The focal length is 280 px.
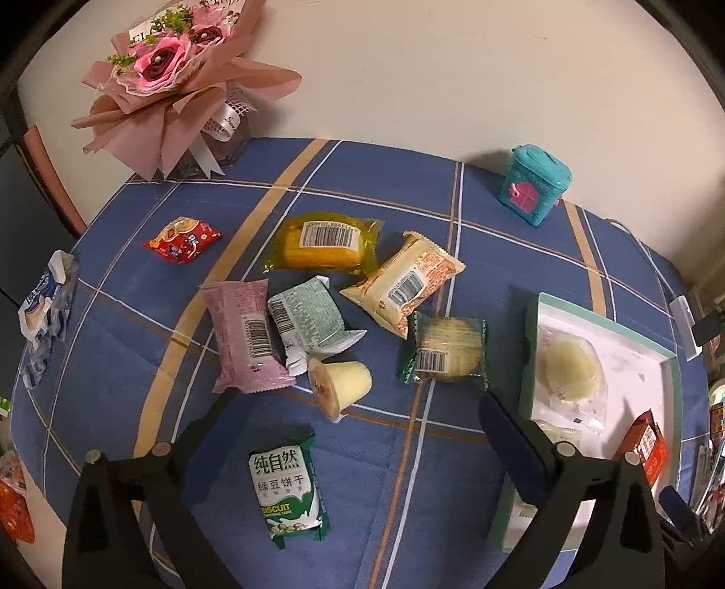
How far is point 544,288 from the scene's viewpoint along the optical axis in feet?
0.860

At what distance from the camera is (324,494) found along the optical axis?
17.3 centimetres

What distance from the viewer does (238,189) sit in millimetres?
336

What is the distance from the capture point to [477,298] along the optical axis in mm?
255

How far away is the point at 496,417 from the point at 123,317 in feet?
1.182

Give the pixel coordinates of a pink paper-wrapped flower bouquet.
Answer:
(181, 82)

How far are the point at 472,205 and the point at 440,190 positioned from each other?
47 mm

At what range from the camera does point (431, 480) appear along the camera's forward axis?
17.9 centimetres

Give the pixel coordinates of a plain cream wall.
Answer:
[453,68]

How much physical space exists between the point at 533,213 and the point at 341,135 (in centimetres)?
32.0

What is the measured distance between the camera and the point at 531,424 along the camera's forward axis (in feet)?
0.246

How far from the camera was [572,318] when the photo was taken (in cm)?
22.7

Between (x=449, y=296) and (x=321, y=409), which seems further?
(x=449, y=296)

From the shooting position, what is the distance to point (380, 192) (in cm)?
32.6

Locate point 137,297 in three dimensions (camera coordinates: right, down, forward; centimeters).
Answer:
(-26.2, -1.6, 25.0)

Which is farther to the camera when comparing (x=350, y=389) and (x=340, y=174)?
(x=340, y=174)

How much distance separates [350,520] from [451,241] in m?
0.283

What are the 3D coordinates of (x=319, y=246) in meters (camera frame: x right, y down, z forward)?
(-0.035, -0.054, 0.226)

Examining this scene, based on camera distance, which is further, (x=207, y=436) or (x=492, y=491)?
(x=492, y=491)
